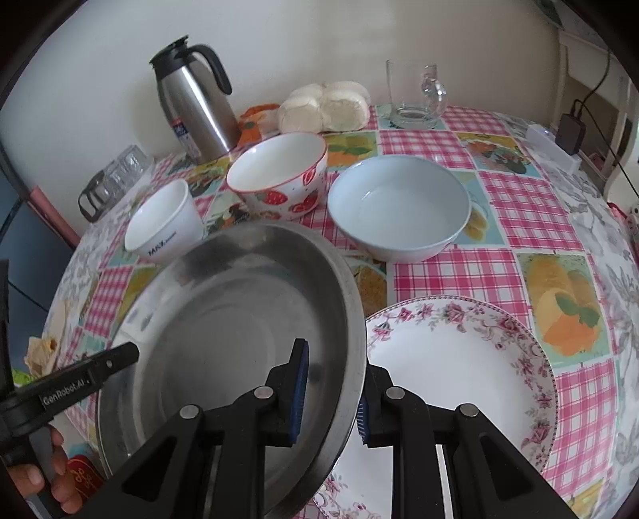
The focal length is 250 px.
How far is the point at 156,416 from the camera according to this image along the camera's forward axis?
0.143m

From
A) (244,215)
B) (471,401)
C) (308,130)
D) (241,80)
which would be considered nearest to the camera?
(471,401)

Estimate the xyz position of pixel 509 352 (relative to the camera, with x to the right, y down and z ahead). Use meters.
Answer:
(0.136, 0.052, 0.137)

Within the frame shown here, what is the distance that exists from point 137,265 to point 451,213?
1.382 feet

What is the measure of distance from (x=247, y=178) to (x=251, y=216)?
0.048 metres

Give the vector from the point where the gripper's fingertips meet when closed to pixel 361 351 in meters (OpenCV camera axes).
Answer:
(0.015, -0.008, -0.031)

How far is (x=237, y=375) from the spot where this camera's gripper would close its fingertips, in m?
0.068

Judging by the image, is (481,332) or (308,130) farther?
(308,130)

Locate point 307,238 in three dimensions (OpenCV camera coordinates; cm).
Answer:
(-1.0, -2.7, 15.1)

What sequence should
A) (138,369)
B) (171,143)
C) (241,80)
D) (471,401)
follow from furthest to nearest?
(171,143), (241,80), (138,369), (471,401)

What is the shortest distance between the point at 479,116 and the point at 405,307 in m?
0.446

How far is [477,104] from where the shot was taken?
14.22 inches

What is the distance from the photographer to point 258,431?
0.203 ft

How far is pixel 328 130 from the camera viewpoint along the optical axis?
351 mm

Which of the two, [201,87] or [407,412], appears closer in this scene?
[407,412]

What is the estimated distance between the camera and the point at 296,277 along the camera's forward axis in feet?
0.553

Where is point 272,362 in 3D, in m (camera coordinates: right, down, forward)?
(-0.033, 0.052, 0.149)

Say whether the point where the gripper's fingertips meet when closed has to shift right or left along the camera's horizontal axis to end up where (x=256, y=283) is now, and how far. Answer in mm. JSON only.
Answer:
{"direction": "left", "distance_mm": 52}

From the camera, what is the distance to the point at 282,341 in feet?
0.504

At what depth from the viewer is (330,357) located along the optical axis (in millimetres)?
134

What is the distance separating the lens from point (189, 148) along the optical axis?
0.388m

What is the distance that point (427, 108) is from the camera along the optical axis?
29.0cm

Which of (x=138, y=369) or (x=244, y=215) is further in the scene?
(x=244, y=215)

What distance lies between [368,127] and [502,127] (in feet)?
0.858

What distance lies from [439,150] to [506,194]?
0.373 ft

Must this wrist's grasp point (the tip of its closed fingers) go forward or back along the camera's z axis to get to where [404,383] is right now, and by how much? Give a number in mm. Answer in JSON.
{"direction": "forward", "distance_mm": 27}

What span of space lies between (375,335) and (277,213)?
6.15 inches
